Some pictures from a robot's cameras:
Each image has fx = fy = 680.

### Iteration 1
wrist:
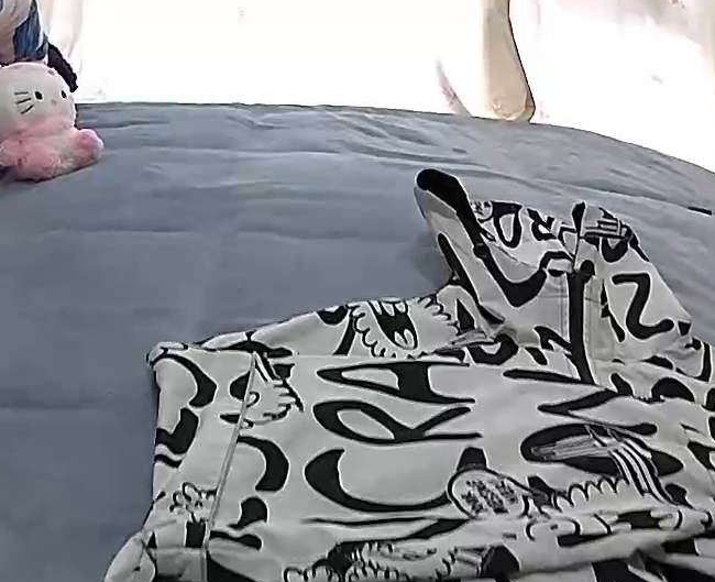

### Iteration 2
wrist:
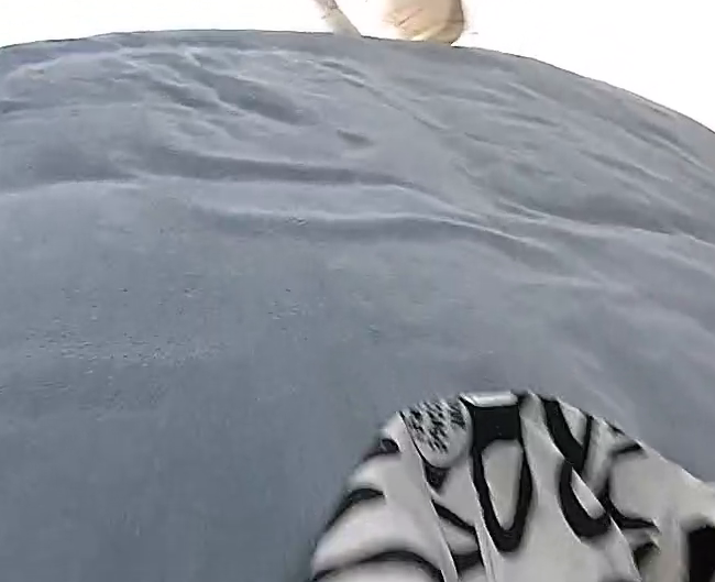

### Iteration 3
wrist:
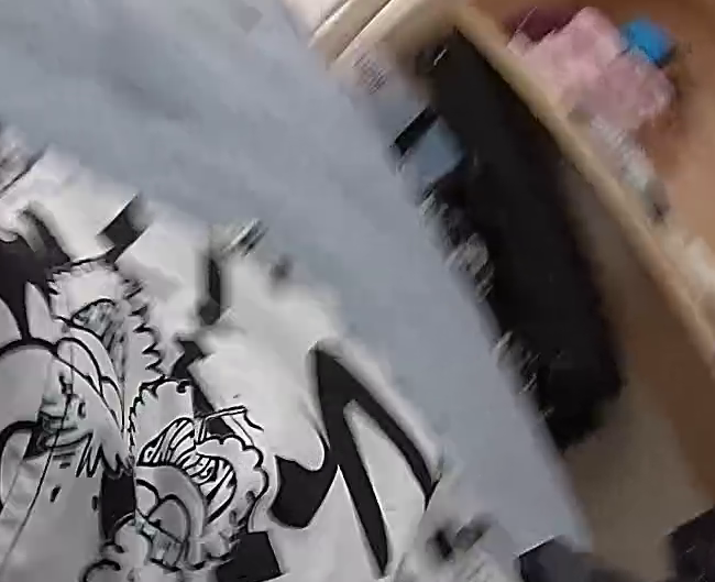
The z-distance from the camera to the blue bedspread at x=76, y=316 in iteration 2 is 38.5 cm.
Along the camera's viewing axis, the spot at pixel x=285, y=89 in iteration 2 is 68.4 cm out.
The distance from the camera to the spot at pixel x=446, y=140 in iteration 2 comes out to 65.2 cm.
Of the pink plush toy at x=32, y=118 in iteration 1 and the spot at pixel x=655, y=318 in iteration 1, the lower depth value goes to the spot at pixel x=655, y=318 in iteration 1.
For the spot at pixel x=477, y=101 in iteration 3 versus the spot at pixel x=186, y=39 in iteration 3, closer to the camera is the spot at pixel x=186, y=39 in iteration 3.
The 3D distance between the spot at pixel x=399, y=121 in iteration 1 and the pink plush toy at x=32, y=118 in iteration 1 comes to 68.0 cm.
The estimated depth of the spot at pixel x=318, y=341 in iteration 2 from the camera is 39.9 cm.
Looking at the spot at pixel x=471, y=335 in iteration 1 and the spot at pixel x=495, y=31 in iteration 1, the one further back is the spot at pixel x=495, y=31 in iteration 1.
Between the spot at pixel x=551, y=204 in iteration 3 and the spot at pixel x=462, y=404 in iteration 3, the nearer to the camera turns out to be the spot at pixel x=462, y=404 in iteration 3.
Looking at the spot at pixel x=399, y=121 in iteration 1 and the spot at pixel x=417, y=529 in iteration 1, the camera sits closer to the spot at pixel x=417, y=529 in iteration 1.
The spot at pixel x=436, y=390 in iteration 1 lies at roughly 48.0 cm from the camera.
